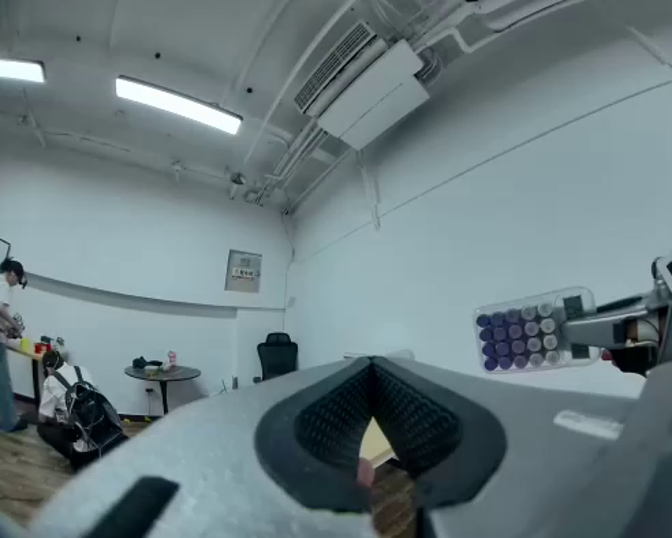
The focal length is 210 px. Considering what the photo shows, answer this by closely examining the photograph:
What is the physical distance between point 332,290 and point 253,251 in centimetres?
138.3

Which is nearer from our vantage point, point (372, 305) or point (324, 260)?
point (372, 305)

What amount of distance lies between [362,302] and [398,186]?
3.472 feet

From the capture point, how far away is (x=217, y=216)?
2641 millimetres

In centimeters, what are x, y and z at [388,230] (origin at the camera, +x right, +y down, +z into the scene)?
(43.2, -32.4, 164.5)

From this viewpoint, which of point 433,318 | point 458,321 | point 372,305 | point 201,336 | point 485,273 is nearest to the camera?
point 485,273

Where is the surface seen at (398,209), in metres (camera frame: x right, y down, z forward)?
(0.503, -0.490, 1.591)

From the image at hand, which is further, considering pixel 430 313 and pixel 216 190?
pixel 216 190

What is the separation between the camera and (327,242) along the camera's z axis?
7.827 feet

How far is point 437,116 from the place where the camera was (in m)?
1.339

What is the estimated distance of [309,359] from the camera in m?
2.386

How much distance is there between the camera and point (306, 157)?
2.237 metres

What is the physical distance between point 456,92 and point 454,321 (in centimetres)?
182.4

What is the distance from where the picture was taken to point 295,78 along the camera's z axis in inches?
59.70

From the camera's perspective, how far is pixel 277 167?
7.683ft

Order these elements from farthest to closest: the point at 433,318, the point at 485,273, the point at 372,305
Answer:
the point at 372,305
the point at 433,318
the point at 485,273

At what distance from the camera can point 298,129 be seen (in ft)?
6.667

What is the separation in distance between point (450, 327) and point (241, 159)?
9.459ft

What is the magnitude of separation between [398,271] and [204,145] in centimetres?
263.0

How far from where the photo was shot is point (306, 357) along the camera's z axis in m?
2.439

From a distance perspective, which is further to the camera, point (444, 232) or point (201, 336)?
point (201, 336)

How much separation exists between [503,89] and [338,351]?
2.635 metres

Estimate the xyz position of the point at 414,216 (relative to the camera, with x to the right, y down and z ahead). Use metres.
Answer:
(0.587, -0.399, 1.446)
